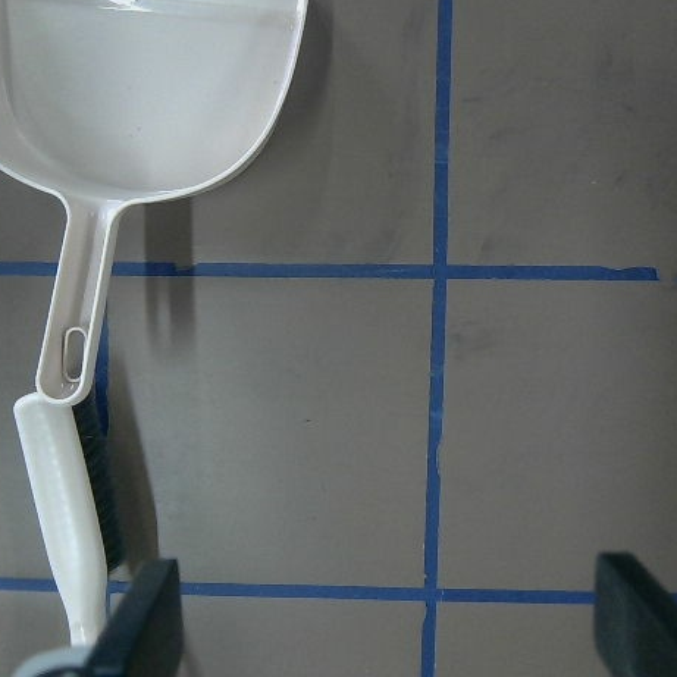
What's the lateral misalignment of the handle located at (x=77, y=306) relative to the jaws?
17.6cm left.
How far forward, along the gripper's axis, is the handle located at (x=77, y=306) from the tips of the jaws?
Approx. 27.3cm.
Per the end effector's camera, does it need to go up or down to point at the handle located at (x=77, y=306)?
Up.
